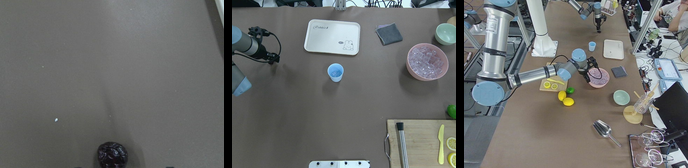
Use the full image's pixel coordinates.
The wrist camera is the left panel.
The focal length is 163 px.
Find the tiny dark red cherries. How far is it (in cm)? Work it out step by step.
Position in the image: (112, 155)
Edges: (97, 154), (127, 154)
Apparent size = 127 - 97 = 30 px
Actual size ≈ 2.8 cm
Depth = focal length × actual size / apparent size = 163 × 2.8 / 30 = 15.2 cm
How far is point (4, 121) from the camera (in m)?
0.168
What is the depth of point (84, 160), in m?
0.165
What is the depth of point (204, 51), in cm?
20.0
